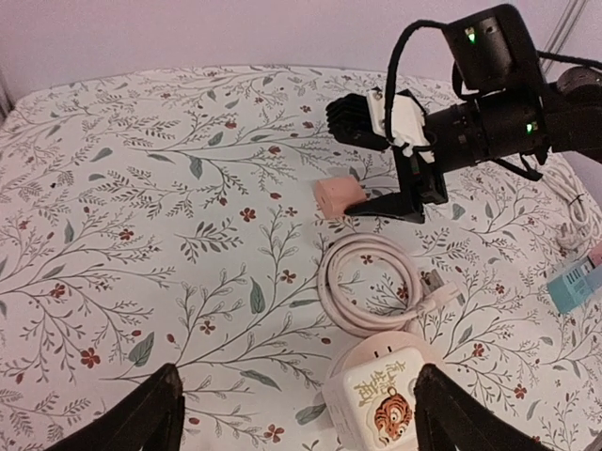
If rows were numbered upward starting from the bottom edge, which of the white plug at x=369, y=387 or the pink plug at x=337, y=193 would be in a lower-numbered row?
Answer: The white plug.
If the gripper ignored the item closer to the image's bottom edge, which of the pink plug at x=337, y=193 or the white plug at x=369, y=387 would it pick?
Answer: The pink plug.
